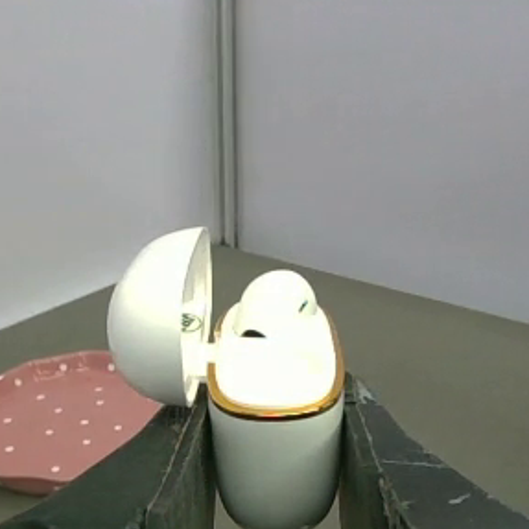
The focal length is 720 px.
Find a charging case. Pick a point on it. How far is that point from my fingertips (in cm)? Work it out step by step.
Where the fingertips would meet: at (277, 394), depth ≈ 14.9 cm
Charging case: at (270, 365), depth ≈ 12.0 cm
Ahead = object depth − fingertip depth = 12.0 − 14.9 = -2.9 cm
Right of the fingertips ≈ -0.1 cm
Down from the fingertips ≈ -0.9 cm
Total distance = √(ahead² + right² + down²) = √((-2.9)² + (-0.1)² + (-0.9)²) = 3.0 cm
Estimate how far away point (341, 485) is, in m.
0.122
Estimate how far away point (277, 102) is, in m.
0.982
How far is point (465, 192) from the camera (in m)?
0.861
